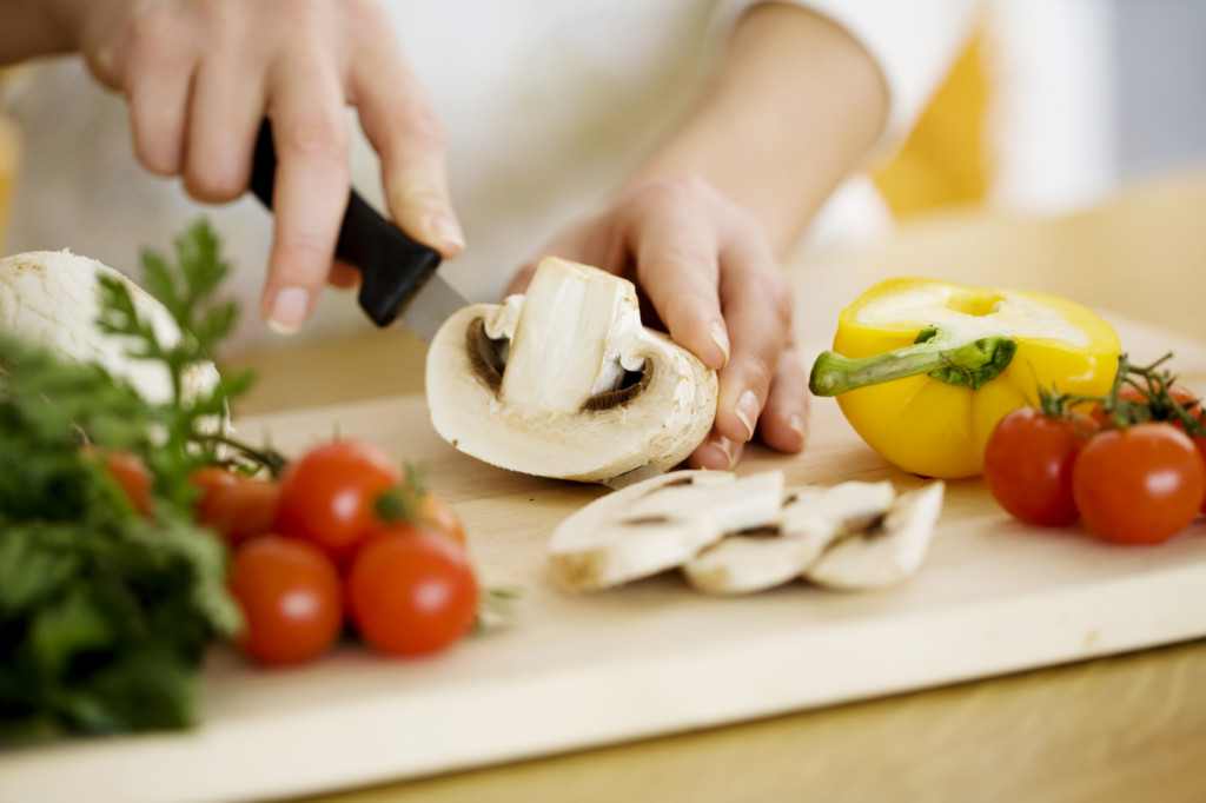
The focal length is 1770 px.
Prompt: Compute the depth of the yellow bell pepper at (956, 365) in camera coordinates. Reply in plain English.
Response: The depth is 19.0 in.

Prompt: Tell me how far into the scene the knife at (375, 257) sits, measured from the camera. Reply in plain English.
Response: The knife at (375, 257) sits about 20.1 in away.

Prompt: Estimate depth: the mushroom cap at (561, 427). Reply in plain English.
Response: 19.3 in, roughly.

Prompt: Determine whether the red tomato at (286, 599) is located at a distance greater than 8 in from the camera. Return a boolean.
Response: True

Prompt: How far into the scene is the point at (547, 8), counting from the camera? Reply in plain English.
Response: Maybe 28.3 in.

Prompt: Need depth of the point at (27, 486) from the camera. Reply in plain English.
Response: 15.2 in or so.

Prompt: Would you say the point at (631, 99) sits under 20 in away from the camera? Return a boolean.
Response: False

